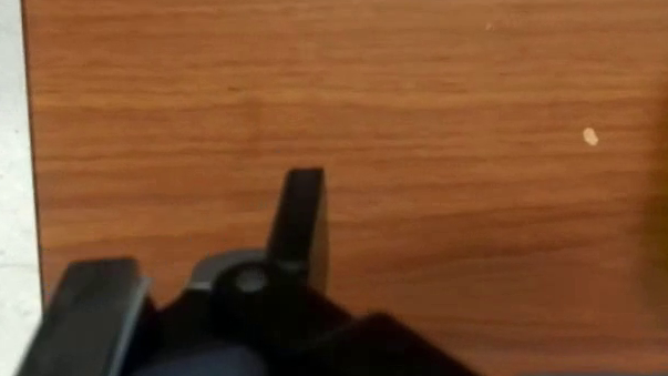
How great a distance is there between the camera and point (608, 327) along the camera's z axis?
0.915 feet

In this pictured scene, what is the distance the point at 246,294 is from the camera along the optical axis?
0.376 ft

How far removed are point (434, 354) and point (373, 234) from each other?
183 mm

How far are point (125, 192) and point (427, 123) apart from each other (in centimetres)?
10.6

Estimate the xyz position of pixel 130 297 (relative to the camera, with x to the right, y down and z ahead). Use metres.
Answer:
(-0.027, 0.014, 0.112)

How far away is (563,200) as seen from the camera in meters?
0.269

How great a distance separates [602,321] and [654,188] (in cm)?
4.9

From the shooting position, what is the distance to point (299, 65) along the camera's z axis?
269 millimetres

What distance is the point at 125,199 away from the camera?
28.8 cm

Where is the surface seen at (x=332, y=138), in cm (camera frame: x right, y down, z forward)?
(0.0, -1.7, 27.2)

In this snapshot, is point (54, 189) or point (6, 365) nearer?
point (54, 189)

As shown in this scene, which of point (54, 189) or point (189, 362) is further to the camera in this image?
point (54, 189)

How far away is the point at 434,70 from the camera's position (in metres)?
0.263

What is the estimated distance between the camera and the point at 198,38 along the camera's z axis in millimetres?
274

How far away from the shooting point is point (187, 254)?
0.290 metres

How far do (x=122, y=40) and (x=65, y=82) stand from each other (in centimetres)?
2.4

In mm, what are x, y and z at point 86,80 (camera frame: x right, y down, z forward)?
(-83, -37, 281)

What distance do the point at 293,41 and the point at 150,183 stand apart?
70mm

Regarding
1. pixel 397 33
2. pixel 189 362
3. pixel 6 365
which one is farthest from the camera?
pixel 6 365

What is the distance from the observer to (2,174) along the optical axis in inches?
44.92

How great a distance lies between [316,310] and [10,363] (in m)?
1.194

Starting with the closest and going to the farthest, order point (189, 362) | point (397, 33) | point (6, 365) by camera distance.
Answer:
1. point (189, 362)
2. point (397, 33)
3. point (6, 365)

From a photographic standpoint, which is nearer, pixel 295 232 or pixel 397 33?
pixel 295 232
